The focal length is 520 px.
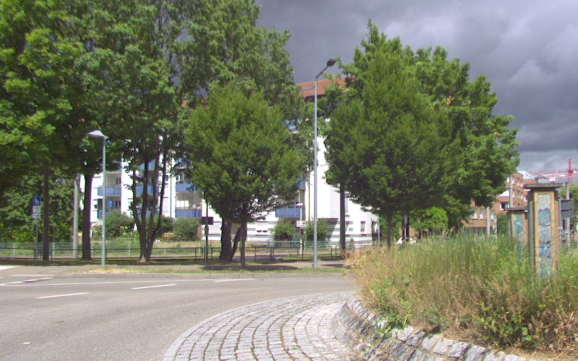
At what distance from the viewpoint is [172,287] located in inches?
599

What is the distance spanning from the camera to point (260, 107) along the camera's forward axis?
19329 mm

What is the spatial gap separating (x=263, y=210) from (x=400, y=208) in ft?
18.2

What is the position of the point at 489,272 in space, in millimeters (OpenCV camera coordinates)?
(1727, 767, 4404)

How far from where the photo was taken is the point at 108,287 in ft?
50.5

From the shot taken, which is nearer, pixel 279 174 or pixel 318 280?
pixel 318 280

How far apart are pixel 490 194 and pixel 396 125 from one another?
1013 cm

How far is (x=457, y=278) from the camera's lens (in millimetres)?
4765

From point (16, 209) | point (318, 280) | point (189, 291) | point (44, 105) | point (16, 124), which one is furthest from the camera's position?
point (16, 209)

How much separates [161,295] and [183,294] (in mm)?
556

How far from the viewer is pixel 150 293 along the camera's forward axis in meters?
13.5

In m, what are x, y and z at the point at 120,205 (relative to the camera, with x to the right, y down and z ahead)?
(-19.76, 2.87, 61.34)

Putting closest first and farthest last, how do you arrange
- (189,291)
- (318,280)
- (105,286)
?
(189,291) → (105,286) → (318,280)

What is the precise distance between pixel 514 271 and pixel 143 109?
72.1 ft

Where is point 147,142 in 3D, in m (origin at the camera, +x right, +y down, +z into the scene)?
(-6.64, -1.72, 24.66)

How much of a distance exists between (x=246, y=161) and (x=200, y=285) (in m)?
4.75

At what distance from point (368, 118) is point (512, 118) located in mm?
16536

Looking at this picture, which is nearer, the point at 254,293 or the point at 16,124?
the point at 254,293

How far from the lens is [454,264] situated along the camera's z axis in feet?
16.1

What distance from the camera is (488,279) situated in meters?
4.49

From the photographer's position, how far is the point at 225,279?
18.0 metres

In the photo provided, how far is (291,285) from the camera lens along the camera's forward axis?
16.0 meters

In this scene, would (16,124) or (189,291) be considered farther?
(16,124)
